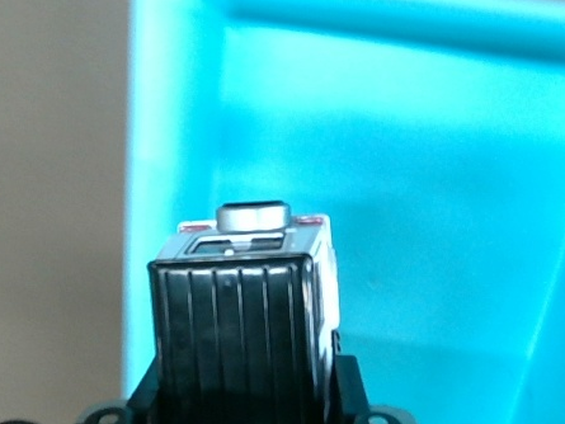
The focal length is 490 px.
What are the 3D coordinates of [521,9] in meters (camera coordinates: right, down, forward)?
(0.090, -0.076, 0.180)

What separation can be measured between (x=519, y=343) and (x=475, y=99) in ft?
0.534

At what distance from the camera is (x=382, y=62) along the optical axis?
0.906ft

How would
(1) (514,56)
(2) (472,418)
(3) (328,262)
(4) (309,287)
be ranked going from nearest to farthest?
(4) (309,287) < (3) (328,262) < (1) (514,56) < (2) (472,418)

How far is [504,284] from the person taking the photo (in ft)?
1.010

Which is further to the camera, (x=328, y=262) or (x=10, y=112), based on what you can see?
(x=10, y=112)

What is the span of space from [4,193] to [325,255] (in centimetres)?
27.2

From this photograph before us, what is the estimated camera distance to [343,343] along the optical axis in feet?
1.095

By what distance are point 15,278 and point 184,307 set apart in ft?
0.916

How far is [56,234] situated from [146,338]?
0.453 ft

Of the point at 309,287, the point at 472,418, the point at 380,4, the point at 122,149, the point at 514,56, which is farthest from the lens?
the point at 472,418

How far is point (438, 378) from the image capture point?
0.333 meters

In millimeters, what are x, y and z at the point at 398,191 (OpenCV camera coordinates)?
(70, -13, 298)

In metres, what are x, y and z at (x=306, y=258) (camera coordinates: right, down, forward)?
(0.006, 0.011, 0.122)

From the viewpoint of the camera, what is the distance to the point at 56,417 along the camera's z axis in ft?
1.256

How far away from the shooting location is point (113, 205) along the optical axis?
12.70 inches

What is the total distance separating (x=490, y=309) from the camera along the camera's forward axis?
31.4 cm

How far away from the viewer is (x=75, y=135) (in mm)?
311

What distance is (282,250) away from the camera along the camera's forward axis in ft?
0.408

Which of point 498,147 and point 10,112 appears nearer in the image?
point 498,147

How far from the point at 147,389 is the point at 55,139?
0.230 metres

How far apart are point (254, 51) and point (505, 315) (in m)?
0.228
